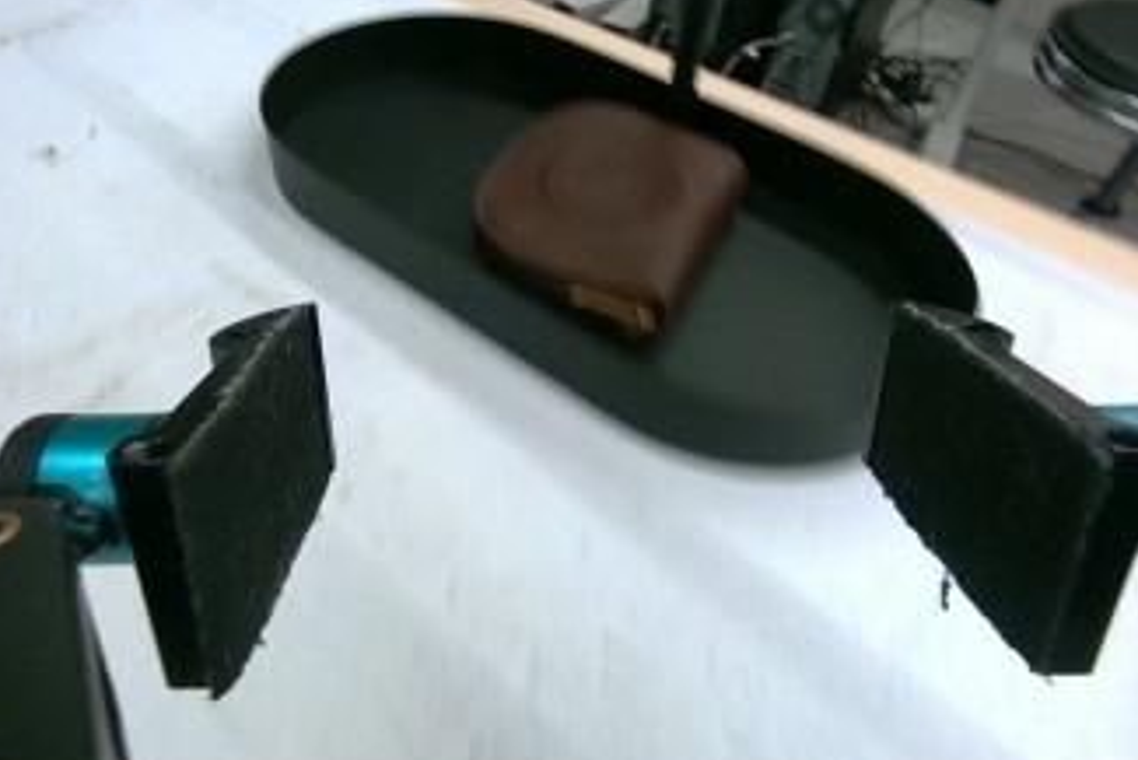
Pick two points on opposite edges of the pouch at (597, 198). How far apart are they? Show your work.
True size ≈ 8.8 cm
Endpoints: (505, 148), (705, 257)
Size in pixels = √((705 - 505)² + (257 - 148)²) = 228 px
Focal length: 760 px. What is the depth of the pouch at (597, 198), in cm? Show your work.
Distance = focal length · true size / size in pixels = 760 · 8.8 / 228 = 29.3 cm
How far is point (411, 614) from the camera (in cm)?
19.5
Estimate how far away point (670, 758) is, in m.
0.176
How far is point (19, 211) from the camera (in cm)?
29.1
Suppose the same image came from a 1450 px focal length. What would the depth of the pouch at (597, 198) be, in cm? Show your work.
Distance = focal length · true size / size in pixels = 1450 · 8.8 / 228 = 56.0 cm
